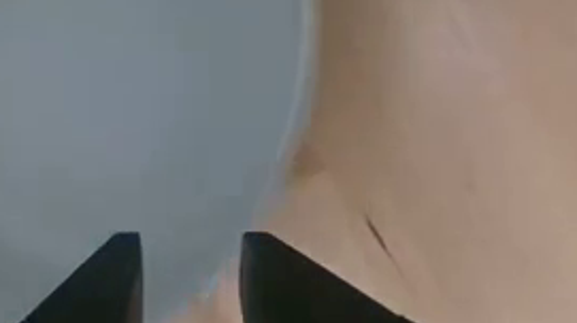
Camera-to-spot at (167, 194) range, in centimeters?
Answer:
around 18.2cm
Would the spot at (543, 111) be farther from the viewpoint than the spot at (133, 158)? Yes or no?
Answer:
no
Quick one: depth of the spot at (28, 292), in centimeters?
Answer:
around 18.2cm
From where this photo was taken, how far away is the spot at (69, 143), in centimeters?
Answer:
around 19.2cm
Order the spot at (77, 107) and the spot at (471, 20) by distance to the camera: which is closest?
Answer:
the spot at (471, 20)
